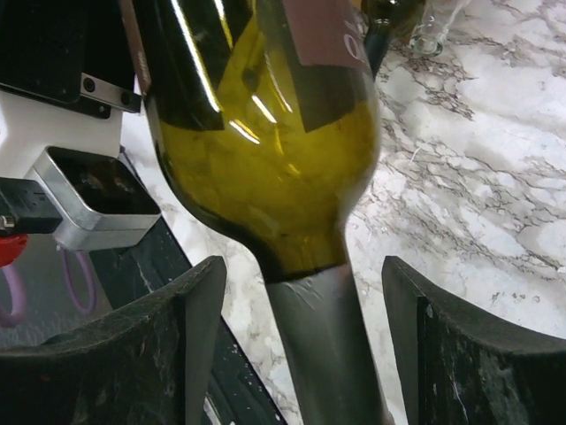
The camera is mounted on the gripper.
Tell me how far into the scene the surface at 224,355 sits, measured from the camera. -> 458 millimetres
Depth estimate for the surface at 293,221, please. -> 108 millimetres
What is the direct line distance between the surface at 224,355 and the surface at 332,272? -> 386 millimetres
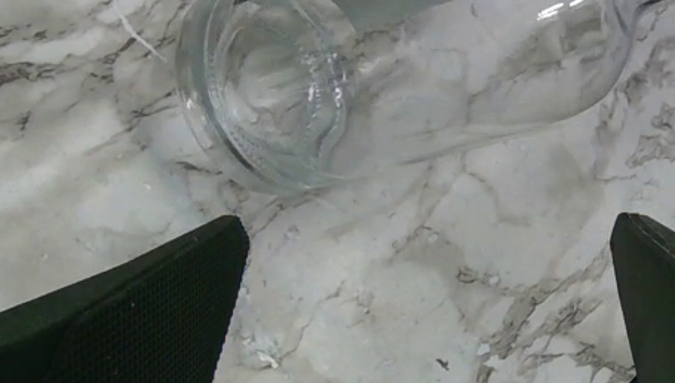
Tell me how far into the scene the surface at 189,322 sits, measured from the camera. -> 126 millimetres
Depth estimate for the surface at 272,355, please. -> 306 millimetres
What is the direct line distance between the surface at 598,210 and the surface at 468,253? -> 104 millimetres
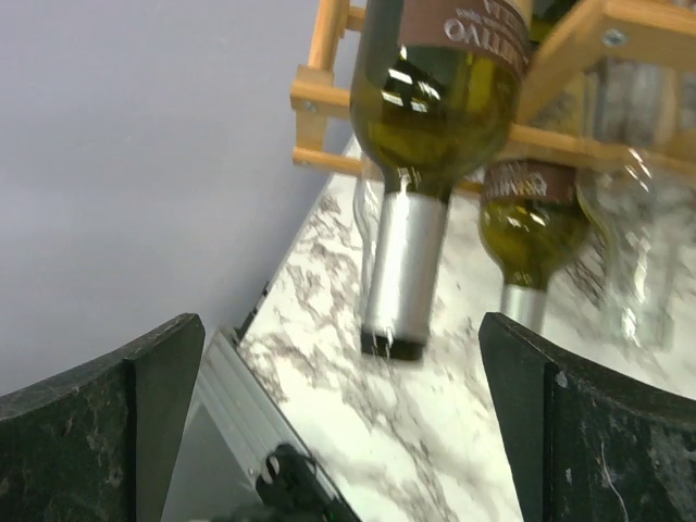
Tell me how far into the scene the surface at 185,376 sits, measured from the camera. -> 134 millimetres
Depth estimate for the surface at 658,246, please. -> 210 millimetres
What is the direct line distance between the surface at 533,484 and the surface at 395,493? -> 363 millimetres
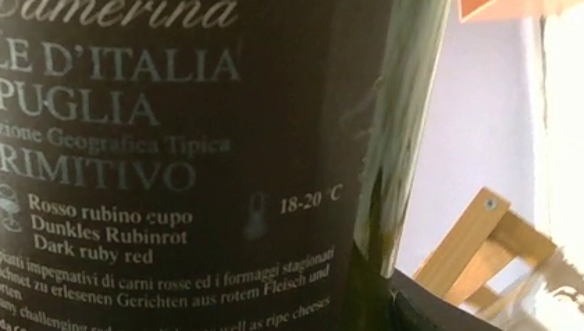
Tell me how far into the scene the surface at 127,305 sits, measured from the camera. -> 63 millimetres
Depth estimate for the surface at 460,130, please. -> 665 millimetres
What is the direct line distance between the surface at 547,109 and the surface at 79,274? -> 642 millimetres
